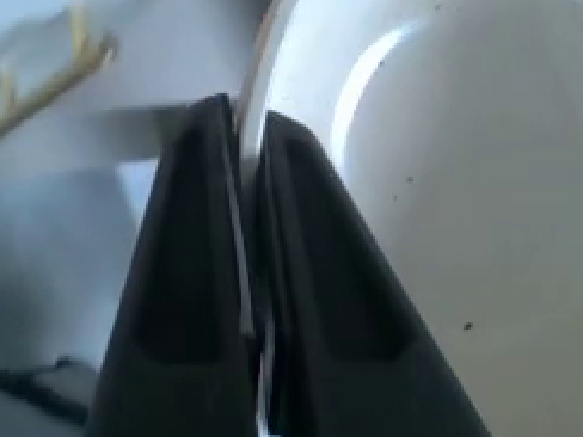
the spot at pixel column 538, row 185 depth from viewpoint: 175 mm
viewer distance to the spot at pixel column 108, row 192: 1066 mm
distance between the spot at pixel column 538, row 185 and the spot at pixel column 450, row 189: 20 mm
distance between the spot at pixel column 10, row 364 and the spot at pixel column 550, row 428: 916 mm
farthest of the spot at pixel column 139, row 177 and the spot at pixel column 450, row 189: the spot at pixel column 139, row 177
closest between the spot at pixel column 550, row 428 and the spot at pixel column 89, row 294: the spot at pixel column 550, row 428
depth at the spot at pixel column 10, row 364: 972 mm
